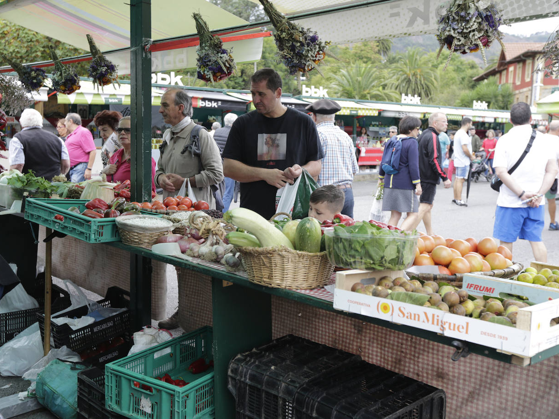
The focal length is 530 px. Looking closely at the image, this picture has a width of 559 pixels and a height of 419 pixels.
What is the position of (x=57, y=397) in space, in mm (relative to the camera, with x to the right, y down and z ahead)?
(-1367, 1159, 3299)

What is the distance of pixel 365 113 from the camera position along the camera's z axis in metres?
21.0

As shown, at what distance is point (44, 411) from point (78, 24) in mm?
4373

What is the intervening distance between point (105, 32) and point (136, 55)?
2.81 m

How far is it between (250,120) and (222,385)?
204cm

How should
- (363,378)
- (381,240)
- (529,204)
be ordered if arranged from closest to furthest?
(381,240)
(363,378)
(529,204)

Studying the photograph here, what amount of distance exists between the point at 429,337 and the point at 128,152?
4210 millimetres

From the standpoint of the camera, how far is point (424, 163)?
7.79 m

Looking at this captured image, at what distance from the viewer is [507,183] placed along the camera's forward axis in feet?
16.3

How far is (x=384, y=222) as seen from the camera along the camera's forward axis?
8124 mm

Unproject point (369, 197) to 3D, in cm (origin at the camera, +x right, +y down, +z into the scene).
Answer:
(239, -31, 1426)

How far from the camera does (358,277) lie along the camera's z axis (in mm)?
2094

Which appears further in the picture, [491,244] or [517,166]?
[517,166]

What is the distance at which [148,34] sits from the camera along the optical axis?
3.74m

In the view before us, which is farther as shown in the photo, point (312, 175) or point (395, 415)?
point (312, 175)

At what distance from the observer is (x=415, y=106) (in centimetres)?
2456

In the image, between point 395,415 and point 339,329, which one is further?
point 339,329

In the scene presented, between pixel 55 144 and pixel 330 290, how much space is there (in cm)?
573

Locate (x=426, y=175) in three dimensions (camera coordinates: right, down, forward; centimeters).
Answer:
(214, -49, 781)

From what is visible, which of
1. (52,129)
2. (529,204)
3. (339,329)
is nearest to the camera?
(339,329)

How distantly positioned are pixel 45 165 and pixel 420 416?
241 inches

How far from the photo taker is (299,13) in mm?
4250

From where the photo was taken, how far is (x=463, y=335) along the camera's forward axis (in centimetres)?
173
